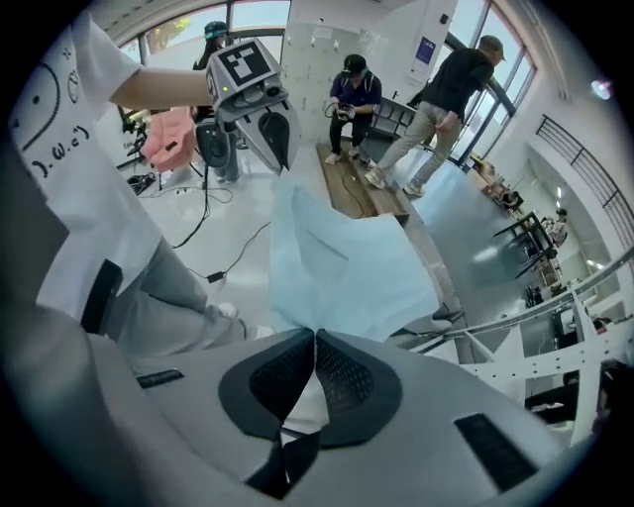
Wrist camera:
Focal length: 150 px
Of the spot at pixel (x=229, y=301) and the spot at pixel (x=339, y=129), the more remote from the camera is the spot at pixel (x=339, y=129).
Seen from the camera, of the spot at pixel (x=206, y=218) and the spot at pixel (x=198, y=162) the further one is the spot at pixel (x=198, y=162).
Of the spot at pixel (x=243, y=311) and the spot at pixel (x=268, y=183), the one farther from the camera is the spot at pixel (x=268, y=183).
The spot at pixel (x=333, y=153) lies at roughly 1.79 m from the camera.
